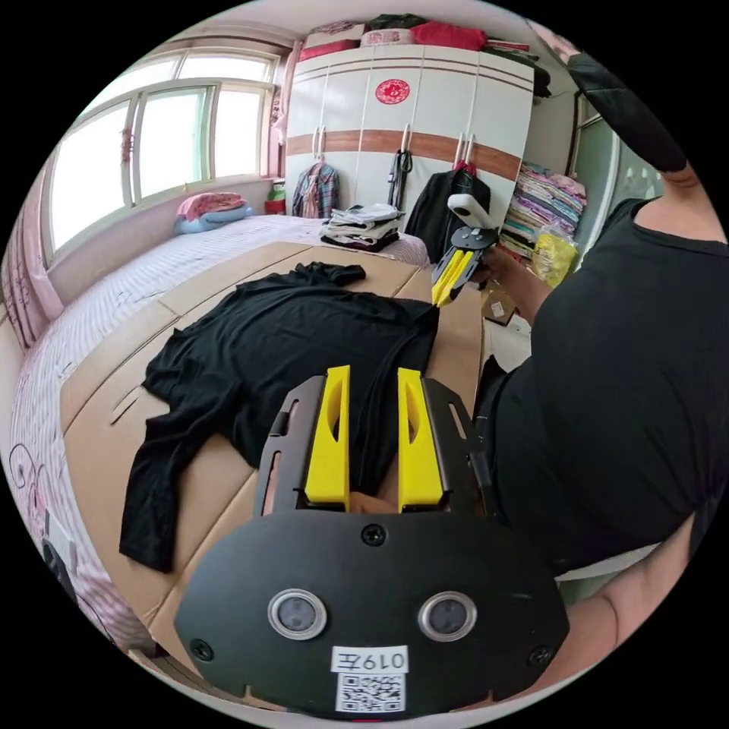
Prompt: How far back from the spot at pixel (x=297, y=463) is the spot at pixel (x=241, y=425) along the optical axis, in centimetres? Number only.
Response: 21.1

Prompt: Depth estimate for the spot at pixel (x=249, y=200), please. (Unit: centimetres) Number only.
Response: 192.2

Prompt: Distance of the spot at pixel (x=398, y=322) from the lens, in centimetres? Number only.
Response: 48.7

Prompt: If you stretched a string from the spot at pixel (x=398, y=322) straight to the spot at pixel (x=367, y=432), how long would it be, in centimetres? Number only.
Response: 28.2

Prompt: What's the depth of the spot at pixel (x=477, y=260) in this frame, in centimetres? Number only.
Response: 28.9

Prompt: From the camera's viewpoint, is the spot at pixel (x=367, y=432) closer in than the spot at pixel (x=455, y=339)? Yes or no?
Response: yes

